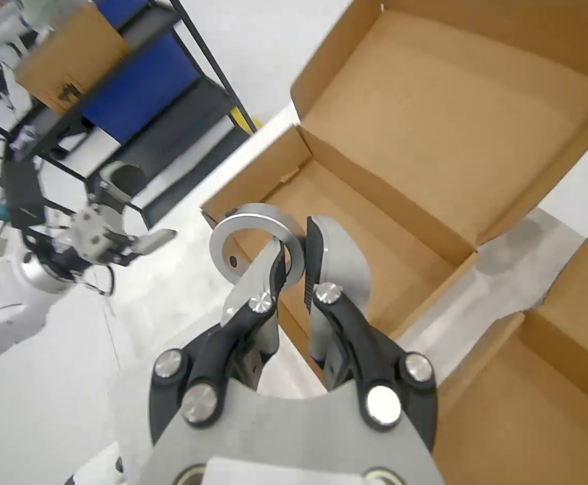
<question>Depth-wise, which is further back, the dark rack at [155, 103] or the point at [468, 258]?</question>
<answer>The dark rack at [155, 103]</answer>
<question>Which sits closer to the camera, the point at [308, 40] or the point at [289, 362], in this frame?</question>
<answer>The point at [289, 362]</answer>
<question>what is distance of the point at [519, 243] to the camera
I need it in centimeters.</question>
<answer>30.6cm</answer>
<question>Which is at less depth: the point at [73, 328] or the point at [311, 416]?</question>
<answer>The point at [311, 416]</answer>
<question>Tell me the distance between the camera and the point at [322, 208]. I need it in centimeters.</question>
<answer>40.3cm</answer>
